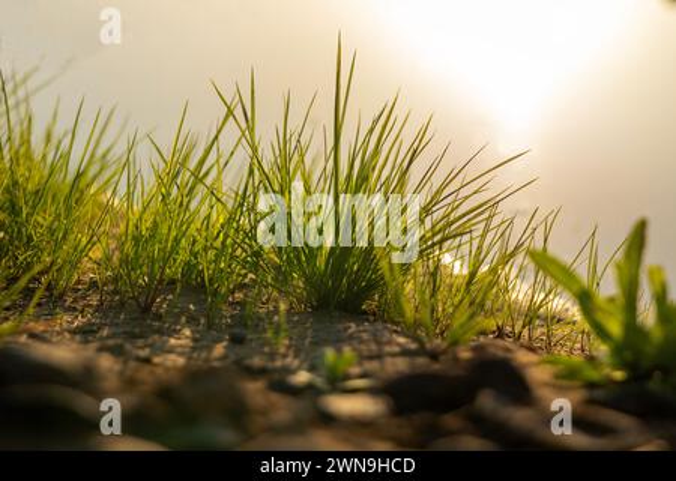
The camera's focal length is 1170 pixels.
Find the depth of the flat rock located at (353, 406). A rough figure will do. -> 68cm
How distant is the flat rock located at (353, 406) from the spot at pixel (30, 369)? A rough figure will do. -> 19cm
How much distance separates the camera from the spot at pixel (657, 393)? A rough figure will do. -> 73cm
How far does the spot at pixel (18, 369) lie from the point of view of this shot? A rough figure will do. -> 69cm
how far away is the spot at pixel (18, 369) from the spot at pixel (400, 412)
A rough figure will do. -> 23cm
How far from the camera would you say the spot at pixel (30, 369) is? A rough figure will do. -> 69cm
